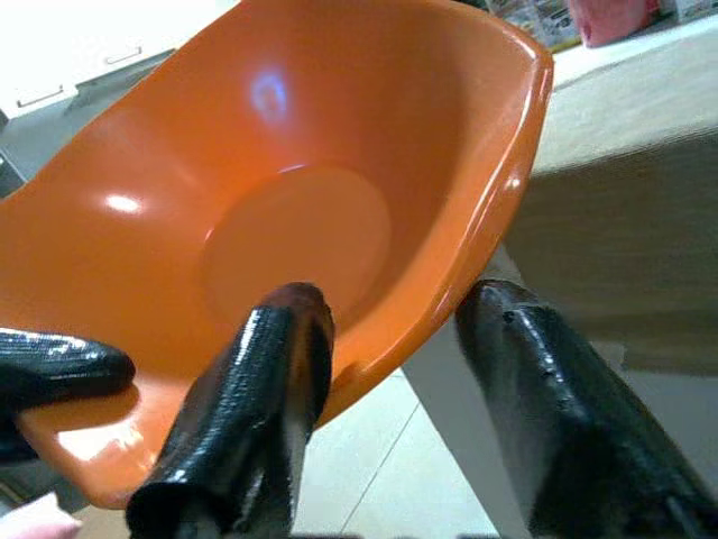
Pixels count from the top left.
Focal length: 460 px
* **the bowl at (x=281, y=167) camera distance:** 22.6cm
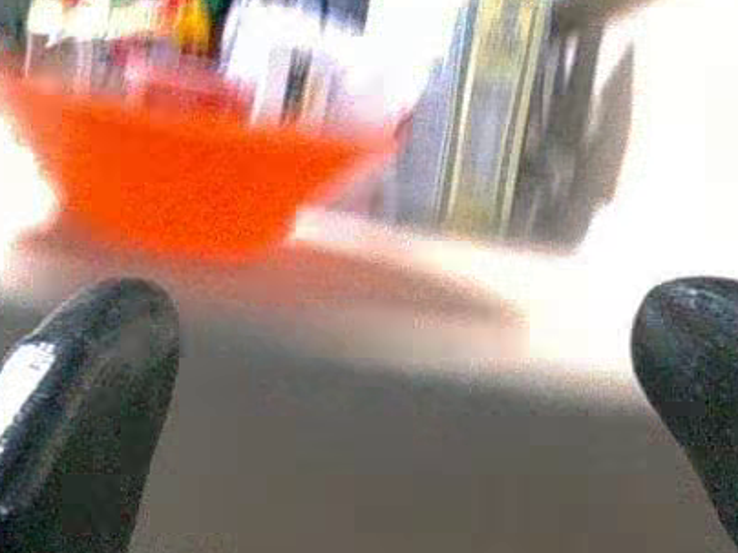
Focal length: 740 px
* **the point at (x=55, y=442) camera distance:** 6.5cm
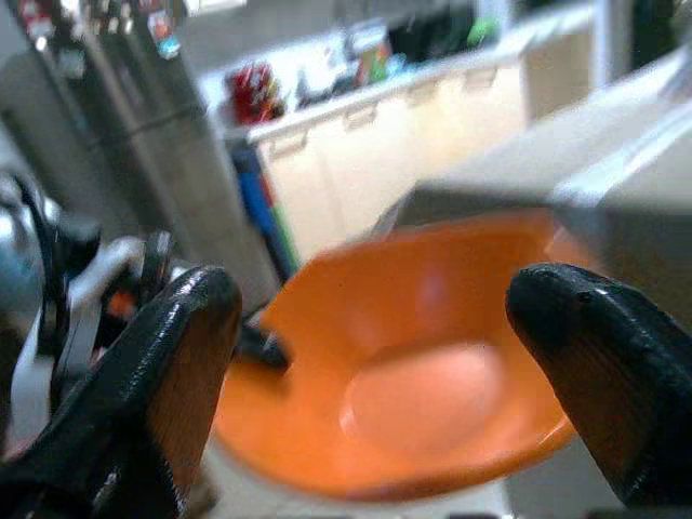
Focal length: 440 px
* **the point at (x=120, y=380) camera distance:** 6.0cm
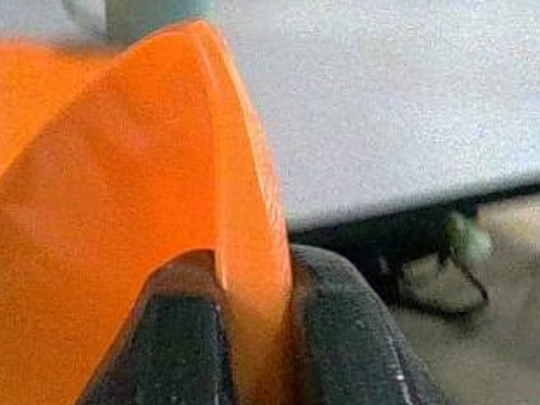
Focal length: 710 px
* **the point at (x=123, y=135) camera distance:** 15.1cm
